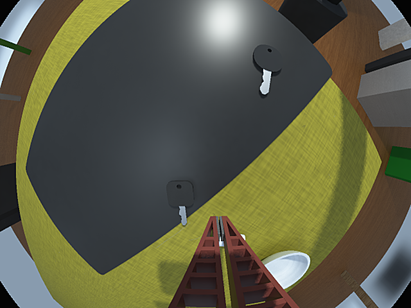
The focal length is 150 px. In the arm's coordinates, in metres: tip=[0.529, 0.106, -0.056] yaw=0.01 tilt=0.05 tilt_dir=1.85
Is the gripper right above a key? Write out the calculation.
Key: at (180, 196)
Spot straight below the gripper: (217, 209)
Error right in the picture ≈ -0.030 m
Error up in the picture ≈ 0.013 m
Picture right, in the arm's axes = (cos(yaw), sin(yaw)) = (cos(0.01), sin(0.01)) = (1.000, 0.010)
Picture up, in the arm's axes = (-sin(yaw), cos(yaw)) = (-0.010, 1.000)
Move = error right × picture right + error up × picture up = -0.030 × (1.000, 0.010) + 0.013 × (-0.010, 1.000) = (-0.030, 0.013) m
Goal = tip + move = (0.529, 0.106) + (-0.030, 0.013) = (0.499, 0.119) m
Distance to move = √((-0.030)² + 0.013²) = 0.033 m
Lined up (within 0.02 m)? 0.033 ≥ 0.02, so no
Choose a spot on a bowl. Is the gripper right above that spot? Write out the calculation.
Bowl: at (287, 266)
Spot straight below the gripper: (217, 209)
Error right in the picture ≈ 0.091 m
Error up in the picture ≈ -0.090 m
Picture right, in the arm's axes = (cos(yaw), sin(yaw)) = (cos(0.01), sin(0.01)) = (1.000, 0.010)
Picture up, in the arm's axes = (-sin(yaw), cos(yaw)) = (-0.010, 1.000)
Move = error right × picture right + error up × picture up = 0.091 × (1.000, 0.010) + (-0.090) × (-0.010, 1.000) = (0.092, -0.089) m
Goal = tip + move = (0.529, 0.106) + (0.092, -0.089) = (0.621, 0.017) m
Distance to move = √(0.092² + (-0.089)²) = 0.128 m
Lined up (within 0.02 m)? 0.128 ≥ 0.02, so no
